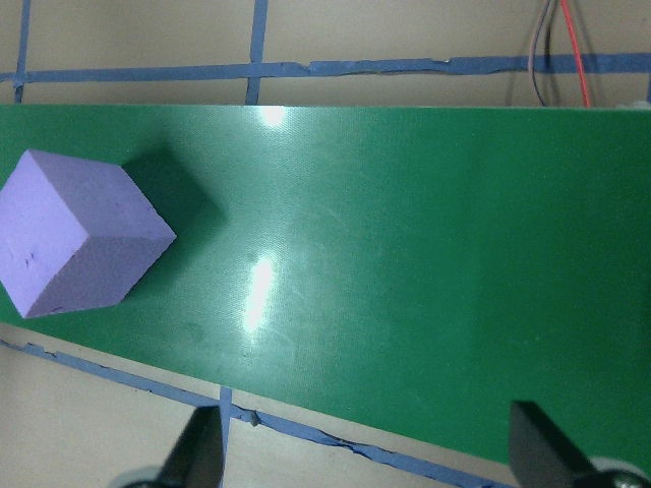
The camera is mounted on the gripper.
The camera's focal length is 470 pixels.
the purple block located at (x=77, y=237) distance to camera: 21.4 cm
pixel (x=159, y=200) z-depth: 26.9 cm
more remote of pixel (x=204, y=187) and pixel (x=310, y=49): pixel (x=310, y=49)
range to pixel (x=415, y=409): 21.3 cm
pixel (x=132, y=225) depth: 24.4 cm
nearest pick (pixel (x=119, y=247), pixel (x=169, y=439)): pixel (x=119, y=247)
